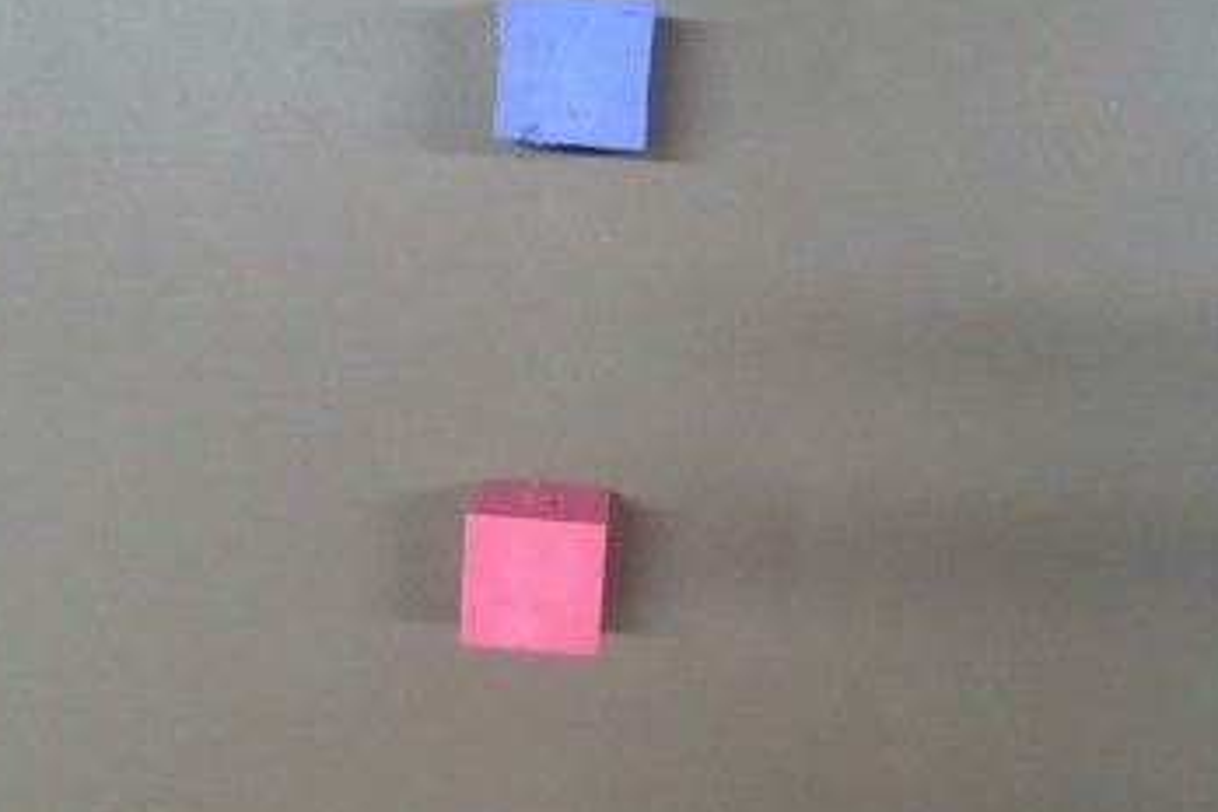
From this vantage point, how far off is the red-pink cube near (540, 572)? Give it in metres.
It's about 0.577 m away.
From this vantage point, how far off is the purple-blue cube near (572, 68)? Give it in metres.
It's about 0.534 m away.
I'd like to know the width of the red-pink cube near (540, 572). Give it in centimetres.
Just about 6.2 cm.
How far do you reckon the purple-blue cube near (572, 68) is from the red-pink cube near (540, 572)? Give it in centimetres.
Approximately 20.8 cm.
